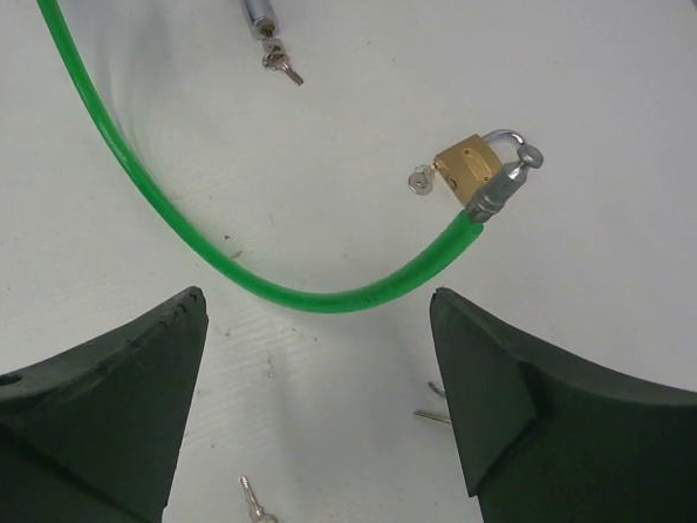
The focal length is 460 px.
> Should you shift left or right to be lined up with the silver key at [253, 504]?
left
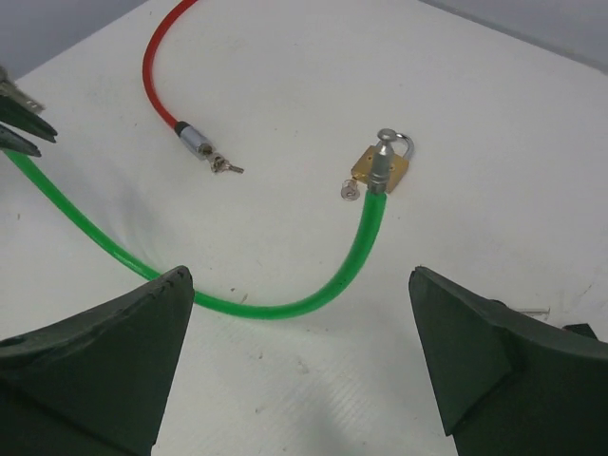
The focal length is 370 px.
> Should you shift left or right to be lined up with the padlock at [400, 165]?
right
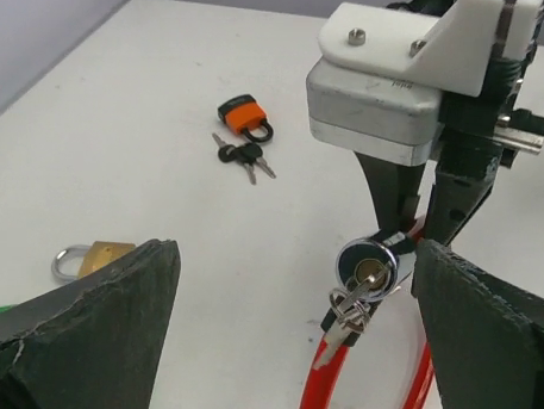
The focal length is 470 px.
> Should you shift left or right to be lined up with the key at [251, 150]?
left
